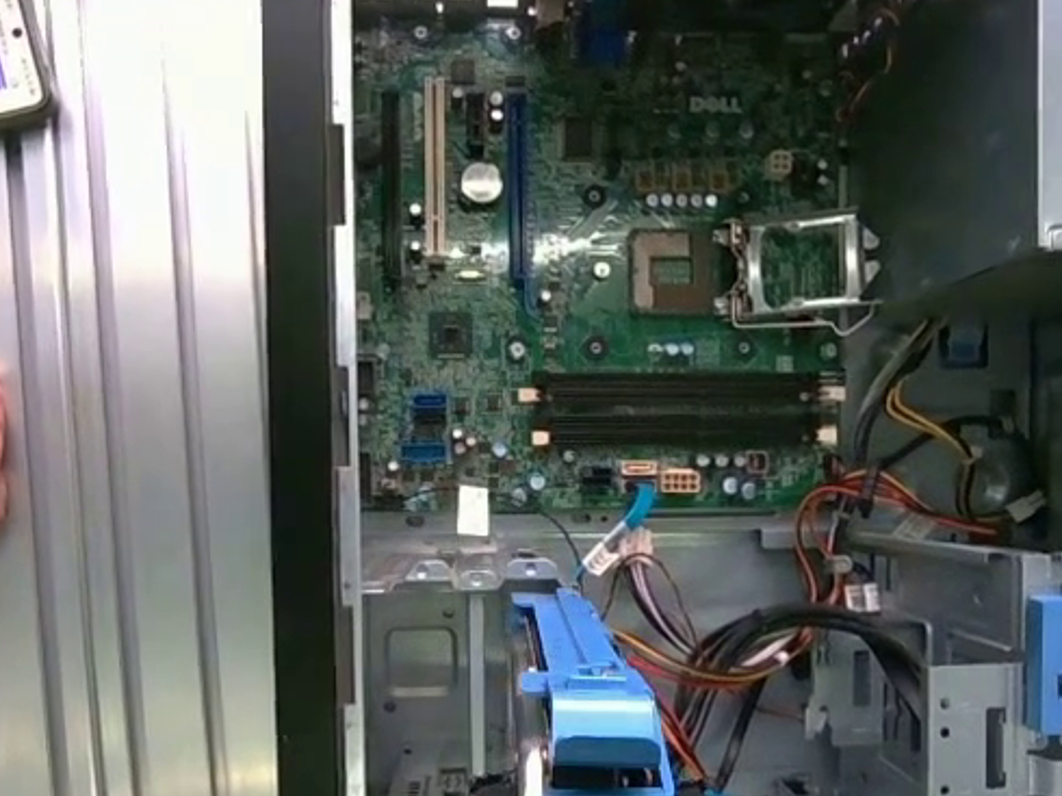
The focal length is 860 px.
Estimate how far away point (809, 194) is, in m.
0.432
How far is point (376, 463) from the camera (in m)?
0.426
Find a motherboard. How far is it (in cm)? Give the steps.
Position in the image: (562, 189)
Opposite edges: (599, 33), (599, 506)
Size in pixels = 506 − 33 = 473 px
Physical size ≈ 23.1 cm
Depth = focal length × physical size / size in pixels = 860 × 23.1 / 473 = 42.0 cm
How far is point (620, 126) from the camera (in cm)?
42.8
